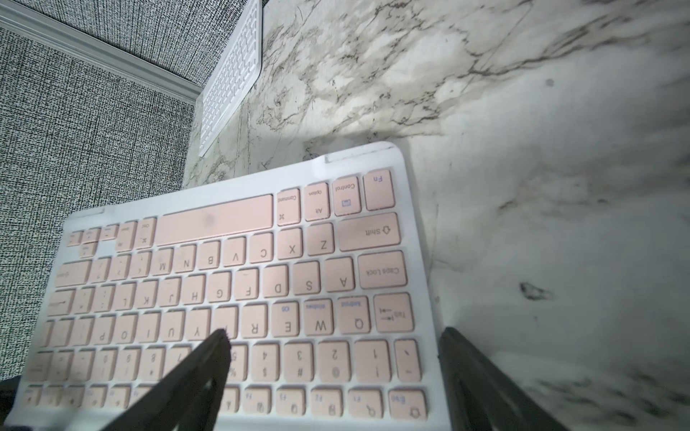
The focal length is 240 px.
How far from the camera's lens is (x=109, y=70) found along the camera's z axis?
52.4 cm

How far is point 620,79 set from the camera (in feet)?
0.232

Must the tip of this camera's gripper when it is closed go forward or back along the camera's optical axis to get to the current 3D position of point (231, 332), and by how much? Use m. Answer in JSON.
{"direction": "forward", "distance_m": 0.033}

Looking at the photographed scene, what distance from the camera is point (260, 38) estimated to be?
295mm

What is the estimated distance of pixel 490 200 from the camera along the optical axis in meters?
0.090

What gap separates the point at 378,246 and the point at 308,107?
132 mm

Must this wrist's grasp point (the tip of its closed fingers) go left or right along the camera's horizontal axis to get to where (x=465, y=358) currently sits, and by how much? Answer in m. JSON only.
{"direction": "right", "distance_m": 0.042}

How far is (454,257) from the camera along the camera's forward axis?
0.096 metres

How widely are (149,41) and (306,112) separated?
0.527m

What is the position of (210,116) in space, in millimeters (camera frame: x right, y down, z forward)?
(-227, -156, 434)

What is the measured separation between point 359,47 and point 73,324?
25.5 cm

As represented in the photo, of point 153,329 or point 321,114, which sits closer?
point 153,329

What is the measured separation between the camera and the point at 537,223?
8.0cm

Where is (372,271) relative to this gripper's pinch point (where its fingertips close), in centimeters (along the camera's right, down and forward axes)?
(1.6, -2.4, 1.6)

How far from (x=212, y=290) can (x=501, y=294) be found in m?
0.141

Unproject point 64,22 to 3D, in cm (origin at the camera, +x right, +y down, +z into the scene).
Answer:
(-54.6, -35.0, 48.1)

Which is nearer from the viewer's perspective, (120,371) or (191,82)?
(120,371)

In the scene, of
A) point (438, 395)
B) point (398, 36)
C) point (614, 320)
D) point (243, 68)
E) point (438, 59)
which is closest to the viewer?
point (614, 320)

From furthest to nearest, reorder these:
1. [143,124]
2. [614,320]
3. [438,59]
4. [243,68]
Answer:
[143,124]
[243,68]
[438,59]
[614,320]

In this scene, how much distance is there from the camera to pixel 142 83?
0.556 m

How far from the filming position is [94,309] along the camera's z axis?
158mm

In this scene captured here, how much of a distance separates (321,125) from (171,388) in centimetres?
15.8

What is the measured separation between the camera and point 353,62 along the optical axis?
0.533 ft

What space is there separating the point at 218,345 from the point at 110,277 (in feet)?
0.439

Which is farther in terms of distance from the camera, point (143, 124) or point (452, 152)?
point (143, 124)

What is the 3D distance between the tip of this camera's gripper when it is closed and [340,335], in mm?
14

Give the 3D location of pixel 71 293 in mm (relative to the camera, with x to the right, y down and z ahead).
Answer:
(-183, 54, 166)
